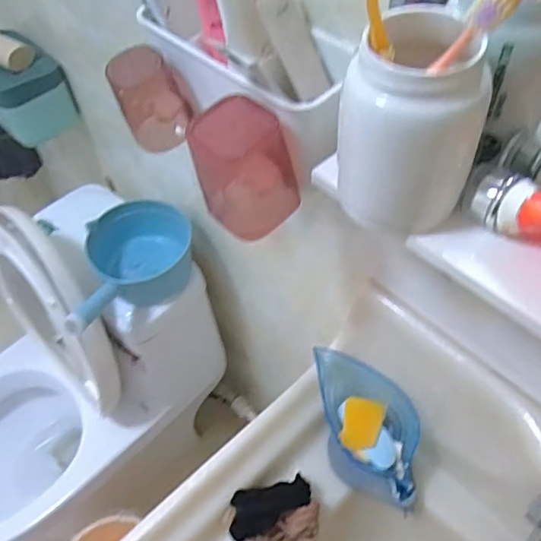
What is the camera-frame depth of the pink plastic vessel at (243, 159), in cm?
43.5
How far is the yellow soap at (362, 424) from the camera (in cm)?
57.3
